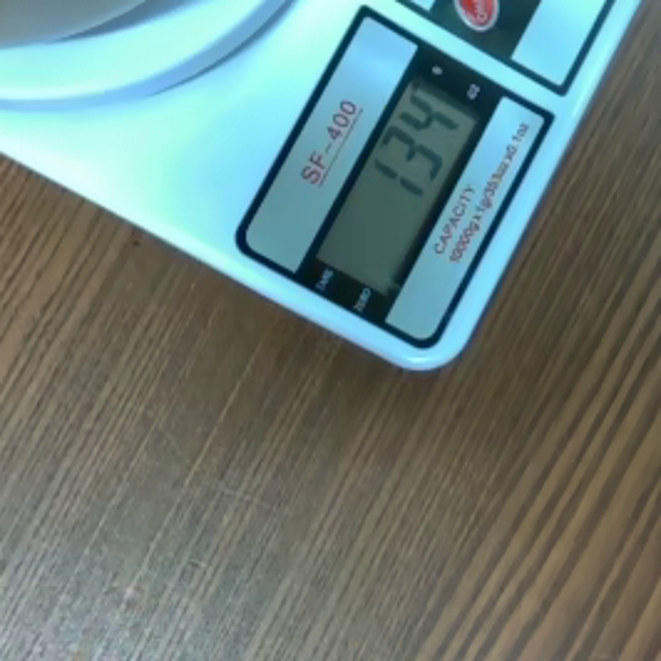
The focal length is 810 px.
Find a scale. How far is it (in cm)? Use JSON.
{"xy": [319, 115], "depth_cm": 19.8}
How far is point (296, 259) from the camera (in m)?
0.196
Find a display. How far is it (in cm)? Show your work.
Location: (411, 162)
Edge pixels: (354, 278), (445, 95)
Apparent size = sqrt((445 - 354)^2 + (278 - 95)^2) = 204 px
True size: about 5.1 cm
Distance from the camera = focal length * true size / apparent size = 810 * 5.1 / 204 = 20.2 cm
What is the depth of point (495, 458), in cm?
21.4
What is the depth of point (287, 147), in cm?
19.7
